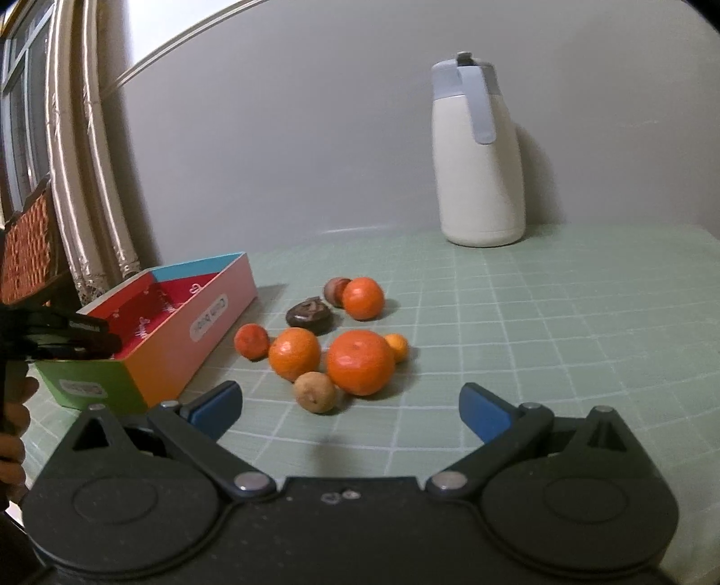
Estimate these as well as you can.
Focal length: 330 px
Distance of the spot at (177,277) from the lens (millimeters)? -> 405 mm.
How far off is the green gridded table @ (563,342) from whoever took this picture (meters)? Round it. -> 0.21 m.
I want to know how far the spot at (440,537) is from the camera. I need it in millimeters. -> 42 mm.
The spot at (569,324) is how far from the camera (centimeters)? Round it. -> 23 cm.
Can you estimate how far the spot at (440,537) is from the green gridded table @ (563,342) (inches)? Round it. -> 9 in.
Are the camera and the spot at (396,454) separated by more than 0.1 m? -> Yes.
